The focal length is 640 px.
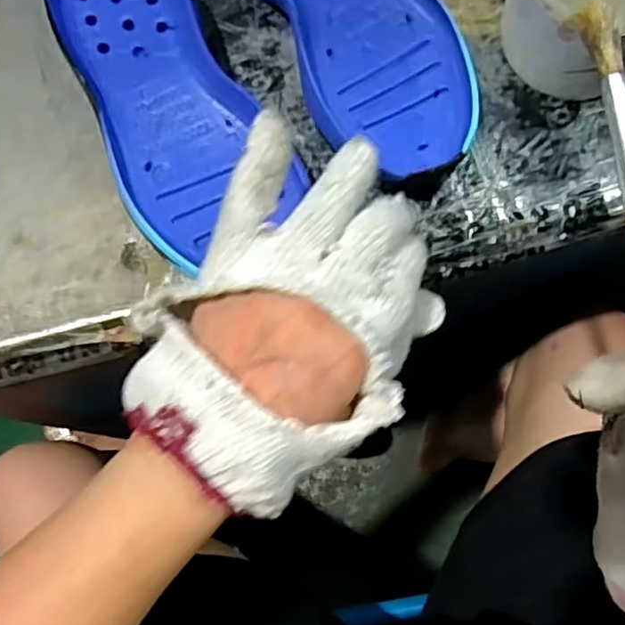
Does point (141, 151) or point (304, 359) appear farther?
point (141, 151)

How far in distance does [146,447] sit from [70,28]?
22.5 cm

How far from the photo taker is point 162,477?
0.26 m

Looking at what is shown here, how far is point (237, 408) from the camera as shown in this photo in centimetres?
25.2

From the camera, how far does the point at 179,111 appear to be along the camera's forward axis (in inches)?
13.85

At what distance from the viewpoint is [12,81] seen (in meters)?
0.39

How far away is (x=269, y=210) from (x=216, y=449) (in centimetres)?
9.7

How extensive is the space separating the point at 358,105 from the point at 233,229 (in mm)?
122

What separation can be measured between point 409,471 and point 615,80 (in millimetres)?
846

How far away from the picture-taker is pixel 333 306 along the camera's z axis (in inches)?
9.82

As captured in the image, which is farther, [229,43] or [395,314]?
[229,43]

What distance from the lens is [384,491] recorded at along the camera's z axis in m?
0.97

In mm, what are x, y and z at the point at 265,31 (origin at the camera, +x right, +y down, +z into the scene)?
(-21, -149, 379)

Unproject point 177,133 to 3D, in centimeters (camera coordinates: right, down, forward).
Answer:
(-6.5, -8.7, 35.1)

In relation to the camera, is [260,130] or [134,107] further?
[134,107]

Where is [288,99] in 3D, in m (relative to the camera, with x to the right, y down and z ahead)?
(-0.009, -0.112, 0.370)

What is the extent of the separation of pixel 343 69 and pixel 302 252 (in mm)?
135

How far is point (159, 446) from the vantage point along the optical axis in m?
0.26

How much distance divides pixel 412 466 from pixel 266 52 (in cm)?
72.7

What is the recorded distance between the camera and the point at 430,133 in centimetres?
33.5

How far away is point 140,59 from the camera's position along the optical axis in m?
0.36
